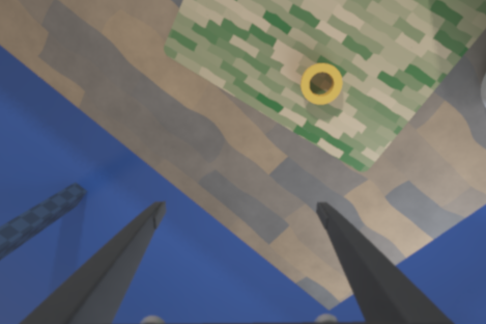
**Work out how much the end effector should move sideways and vertically to point at the roll of tape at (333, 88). Answer in cm. Reply in plain English.**
11.8 cm to the right and 4.0 cm up to line up with the roll of tape.

**Work out how much the end effector should move sideways and vertically to point at the point at (441, 62). Answer in cm. Reply in plain English.**
25.5 cm to the right and 7.3 cm up to line up with the point at (441, 62).

**Work out how much the end effector should move sideways and vertically to point at the point at (259, 18). Answer in cm. Reply in plain English.**
2.3 cm to the right and 13.0 cm up to line up with the point at (259, 18).

**Work out how much the end effector should move sideways and vertically to point at the point at (387, 98). Answer in cm. Reply in plain English.**
19.6 cm to the right and 2.7 cm up to line up with the point at (387, 98).

